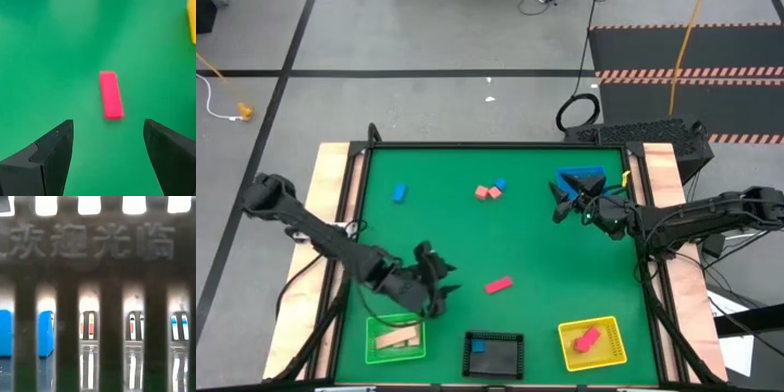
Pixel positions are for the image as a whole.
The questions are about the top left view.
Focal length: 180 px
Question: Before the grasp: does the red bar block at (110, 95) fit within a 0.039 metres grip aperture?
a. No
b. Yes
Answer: b.

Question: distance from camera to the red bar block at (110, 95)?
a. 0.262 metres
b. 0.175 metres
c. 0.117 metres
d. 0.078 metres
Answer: a.

